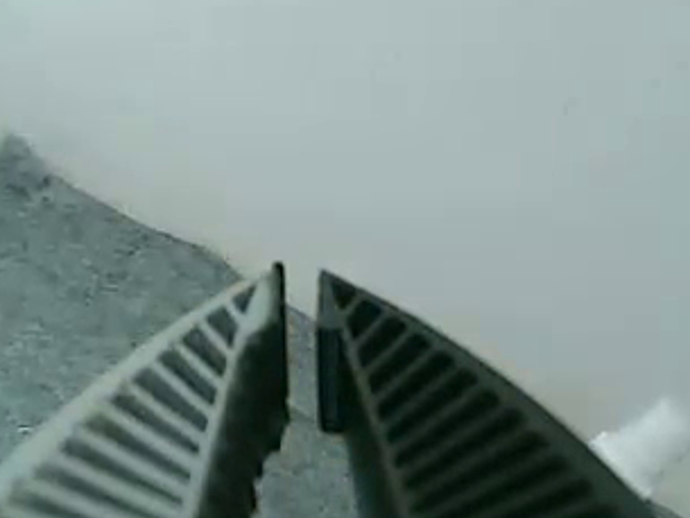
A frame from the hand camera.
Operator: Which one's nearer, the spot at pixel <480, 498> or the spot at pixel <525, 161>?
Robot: the spot at pixel <480, 498>
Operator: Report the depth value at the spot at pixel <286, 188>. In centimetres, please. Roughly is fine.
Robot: Approximately 50 cm.
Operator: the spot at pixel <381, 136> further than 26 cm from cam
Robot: Yep.
